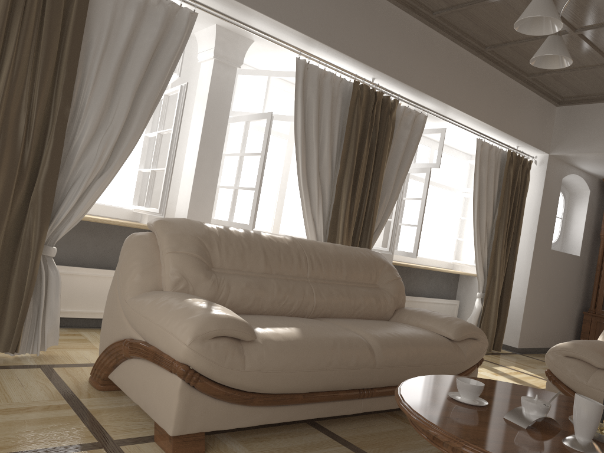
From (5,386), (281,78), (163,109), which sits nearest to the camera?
(5,386)

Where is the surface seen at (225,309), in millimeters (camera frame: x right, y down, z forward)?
(-322, 349, 2205)

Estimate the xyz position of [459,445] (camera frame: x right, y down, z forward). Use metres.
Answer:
(0.47, 0.65, 1.55)

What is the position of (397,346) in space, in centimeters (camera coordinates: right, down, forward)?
(50, 63, 274)

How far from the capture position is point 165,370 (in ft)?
6.85

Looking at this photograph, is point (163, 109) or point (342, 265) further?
point (163, 109)

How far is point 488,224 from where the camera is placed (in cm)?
566

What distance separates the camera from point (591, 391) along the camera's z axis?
2.97 meters

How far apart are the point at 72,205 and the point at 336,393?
5.84 feet

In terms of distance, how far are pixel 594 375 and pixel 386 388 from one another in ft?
4.16

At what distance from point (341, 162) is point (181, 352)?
8.20ft

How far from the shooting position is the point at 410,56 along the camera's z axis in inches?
172

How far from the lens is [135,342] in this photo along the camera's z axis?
7.48 ft

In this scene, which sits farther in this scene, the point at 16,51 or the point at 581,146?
the point at 581,146

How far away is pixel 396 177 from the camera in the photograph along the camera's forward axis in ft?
15.1

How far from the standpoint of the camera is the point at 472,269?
6523mm

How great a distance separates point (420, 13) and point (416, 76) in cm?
50

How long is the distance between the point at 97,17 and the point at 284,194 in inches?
93.7

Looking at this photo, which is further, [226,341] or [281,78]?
[281,78]

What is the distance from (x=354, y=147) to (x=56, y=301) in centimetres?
240

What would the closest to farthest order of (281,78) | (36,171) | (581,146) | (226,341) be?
(226,341)
(36,171)
(281,78)
(581,146)

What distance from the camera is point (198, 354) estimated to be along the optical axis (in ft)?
6.45

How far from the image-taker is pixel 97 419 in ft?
7.26
